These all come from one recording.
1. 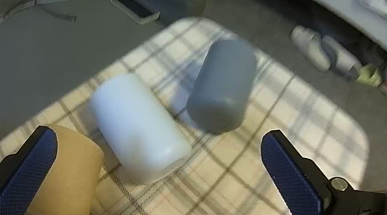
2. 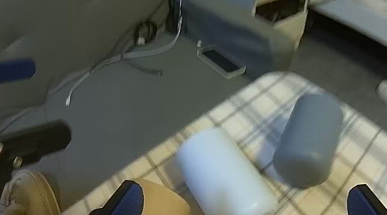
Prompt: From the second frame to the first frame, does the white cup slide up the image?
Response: yes

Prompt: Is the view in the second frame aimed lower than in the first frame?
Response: no

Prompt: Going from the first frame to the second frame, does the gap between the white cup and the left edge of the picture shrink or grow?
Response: grow

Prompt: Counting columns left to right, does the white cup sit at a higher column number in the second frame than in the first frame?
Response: yes

